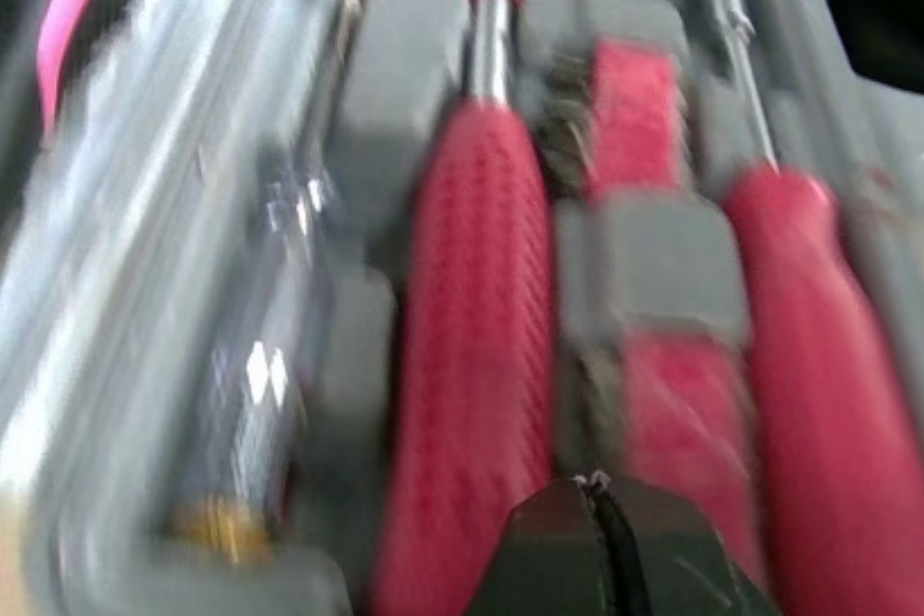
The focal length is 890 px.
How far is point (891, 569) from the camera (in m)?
0.10
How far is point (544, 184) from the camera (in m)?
0.15
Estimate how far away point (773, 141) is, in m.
0.17
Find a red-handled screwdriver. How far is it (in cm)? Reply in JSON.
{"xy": [474, 411], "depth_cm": 11.6}
